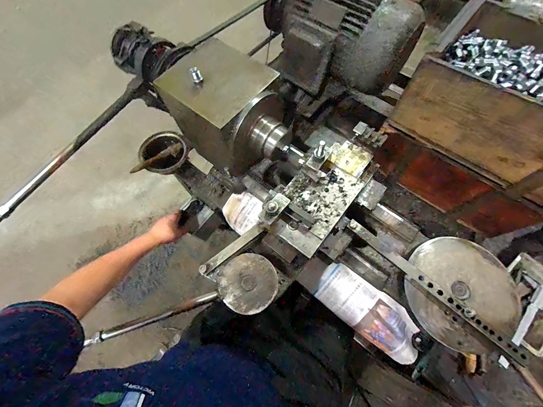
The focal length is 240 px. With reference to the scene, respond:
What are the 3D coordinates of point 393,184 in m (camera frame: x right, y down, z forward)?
(0.320, -0.049, 0.638)

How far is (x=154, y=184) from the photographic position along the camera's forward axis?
160.6 cm

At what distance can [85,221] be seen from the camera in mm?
1552

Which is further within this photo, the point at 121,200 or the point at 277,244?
the point at 121,200

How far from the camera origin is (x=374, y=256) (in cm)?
49.5

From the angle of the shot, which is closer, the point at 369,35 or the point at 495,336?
the point at 495,336

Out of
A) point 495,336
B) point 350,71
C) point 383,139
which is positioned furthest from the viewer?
point 350,71

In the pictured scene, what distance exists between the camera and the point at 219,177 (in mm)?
702

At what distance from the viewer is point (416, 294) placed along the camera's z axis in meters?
0.431

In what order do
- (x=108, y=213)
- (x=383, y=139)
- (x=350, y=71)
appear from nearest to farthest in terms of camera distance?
(x=383, y=139), (x=350, y=71), (x=108, y=213)

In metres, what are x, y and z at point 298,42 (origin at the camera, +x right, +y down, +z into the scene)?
(0.059, -0.360, 0.545)

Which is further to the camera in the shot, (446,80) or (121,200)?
(121,200)

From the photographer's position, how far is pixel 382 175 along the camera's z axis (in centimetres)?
64.4

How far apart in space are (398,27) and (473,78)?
0.202 meters

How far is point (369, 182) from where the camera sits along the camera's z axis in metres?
0.514

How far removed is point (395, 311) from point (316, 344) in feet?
0.608

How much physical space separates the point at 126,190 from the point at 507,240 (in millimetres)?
1836

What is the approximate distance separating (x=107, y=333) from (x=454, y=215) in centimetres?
76.9

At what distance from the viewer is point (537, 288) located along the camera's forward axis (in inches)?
20.77

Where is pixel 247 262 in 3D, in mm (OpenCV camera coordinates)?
(-43, 105, 431)

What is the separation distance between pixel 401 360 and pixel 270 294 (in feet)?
1.065

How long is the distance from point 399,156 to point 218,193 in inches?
19.22

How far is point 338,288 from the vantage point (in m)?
0.544
